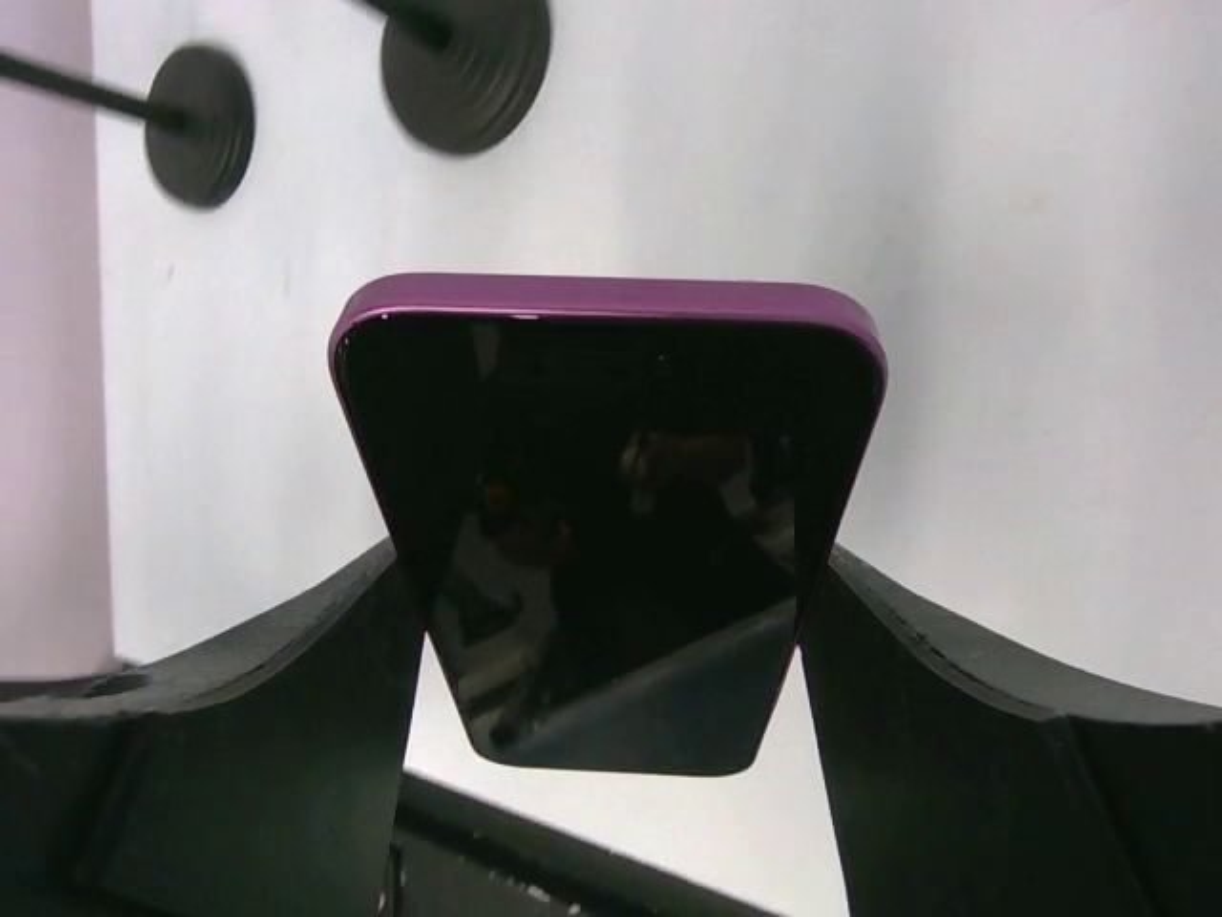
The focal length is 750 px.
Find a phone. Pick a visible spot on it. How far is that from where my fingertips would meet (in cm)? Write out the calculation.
Where the fingertips would meet: at (613, 549), depth ≈ 14.9 cm
Phone: at (613, 463), depth ≈ 10.3 cm
Forward = object depth − fingertip depth = 10.3 − 14.9 = -4.6 cm
Right of the fingertips ≈ 0.0 cm
Down from the fingertips ≈ -1.7 cm
Straight-line distance = √(forward² + right² + down²) = √((-4.6)² + 0.0² + (-1.7)²) = 4.9 cm
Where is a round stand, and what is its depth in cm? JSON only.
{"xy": [461, 96], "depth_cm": 39.4}
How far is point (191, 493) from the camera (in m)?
0.573
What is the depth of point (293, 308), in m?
0.497
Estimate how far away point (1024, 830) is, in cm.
6.5
